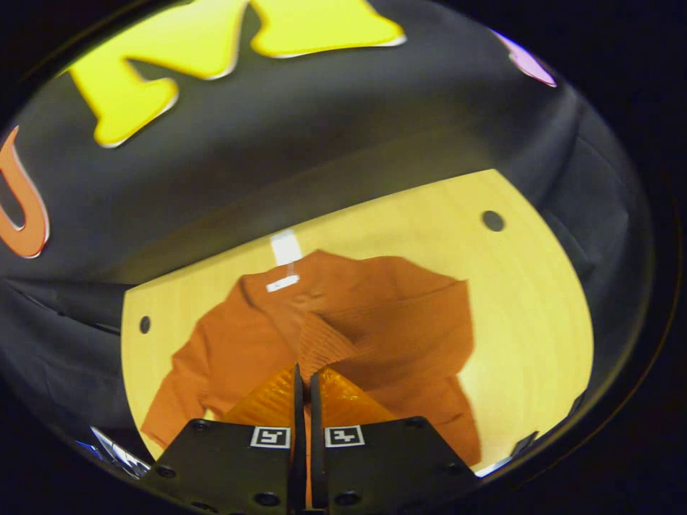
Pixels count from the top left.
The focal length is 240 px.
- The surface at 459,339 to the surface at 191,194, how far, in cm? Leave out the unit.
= 45.1
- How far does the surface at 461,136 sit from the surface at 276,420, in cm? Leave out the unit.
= 46.2
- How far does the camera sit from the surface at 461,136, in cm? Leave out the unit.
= 30.9
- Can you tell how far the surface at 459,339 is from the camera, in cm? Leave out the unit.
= 30.1
